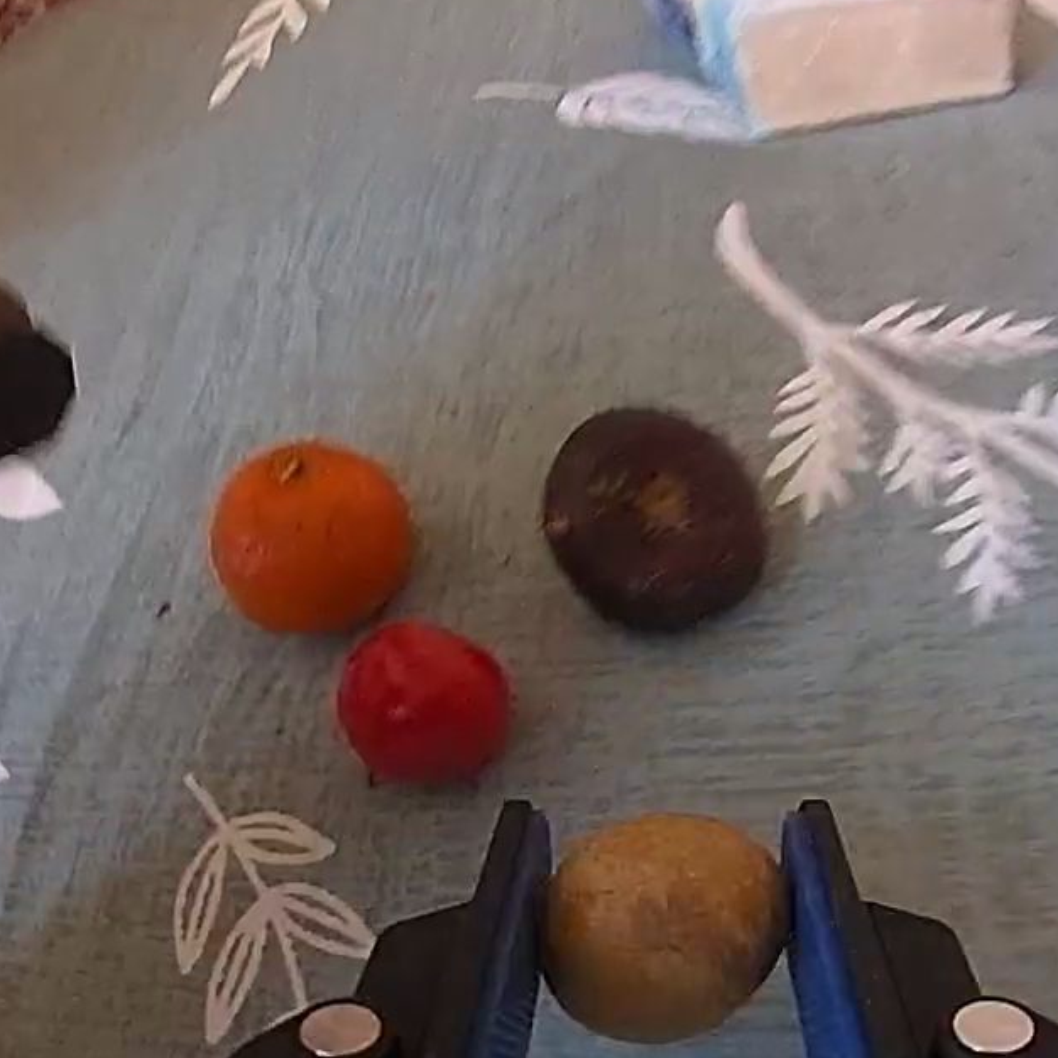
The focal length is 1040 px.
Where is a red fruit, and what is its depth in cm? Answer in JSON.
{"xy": [418, 692], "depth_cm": 16.3}
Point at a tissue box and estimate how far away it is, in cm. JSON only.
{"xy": [785, 27], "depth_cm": 26.6}
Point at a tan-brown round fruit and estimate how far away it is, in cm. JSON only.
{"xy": [663, 913], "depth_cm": 10.3}
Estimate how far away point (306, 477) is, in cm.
18.6
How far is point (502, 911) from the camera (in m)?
0.10
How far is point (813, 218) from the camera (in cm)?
26.2
